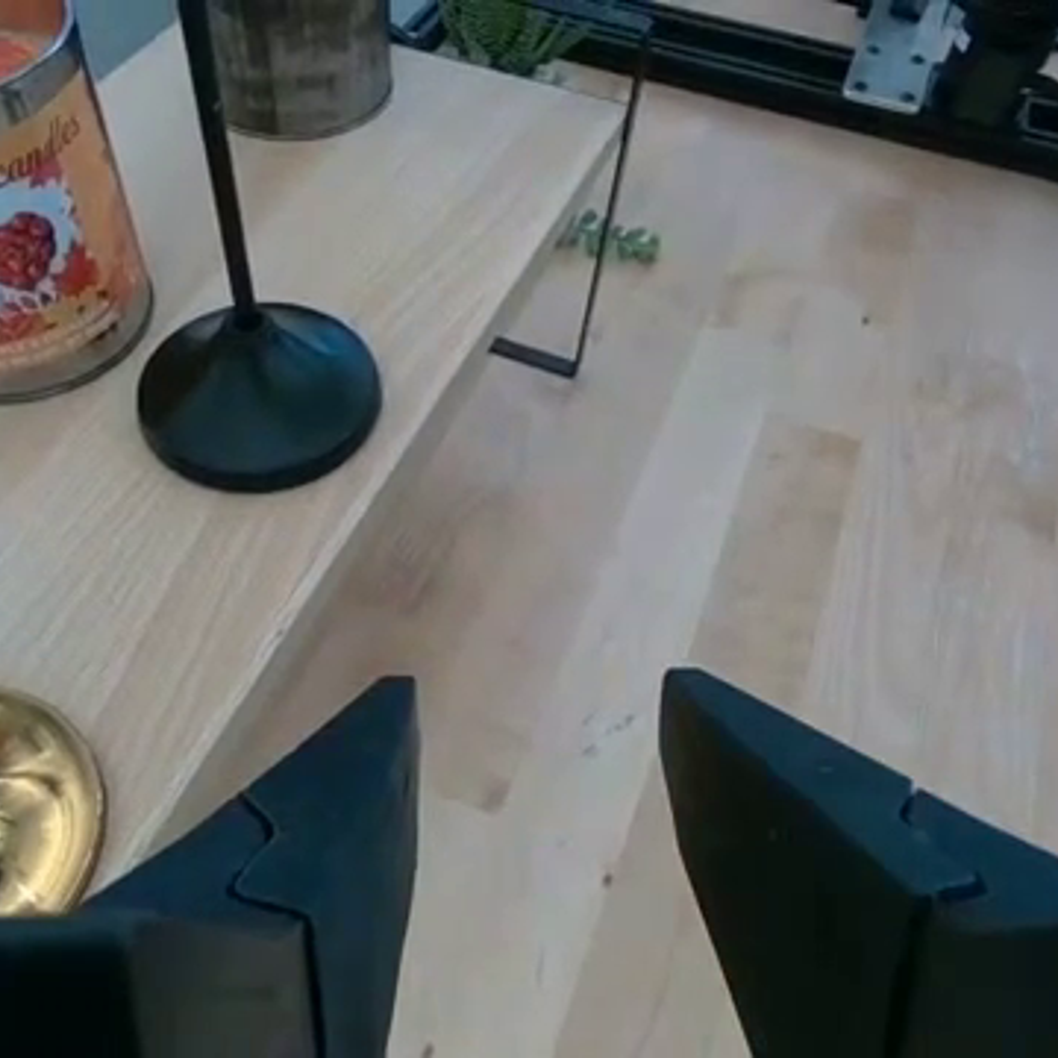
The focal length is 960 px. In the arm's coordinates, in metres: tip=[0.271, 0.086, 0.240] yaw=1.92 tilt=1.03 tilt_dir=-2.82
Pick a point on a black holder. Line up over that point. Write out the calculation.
Black holder: at (257, 386)
Spot straight below the gripper: below the picture
Gap right in the picture: about -0.056 m
Gap up in the picture: about 0.136 m
Picture right, in the arm's axes = (cos(yaw), sin(yaw)) = (cos(1.92), sin(1.92)) = (-0.342, 0.940)
Picture up, in the arm's axes = (-sin(yaw), cos(yaw)) = (-0.940, -0.342)
Move = gap right * picture right + gap up * picture up = -0.056 * (-0.342, 0.940) + 0.136 * (-0.940, -0.342) = (-0.109, -0.099) m
Target = tip + move = (0.271, 0.086) + (-0.109, -0.099) = (0.162, -0.013) m
Length of the move = sqrt((-0.109)^2 + (-0.099)^2) = 0.147 m
Lined up to begin with (within 0.02 m)? 0.147 >= 0.02, so no
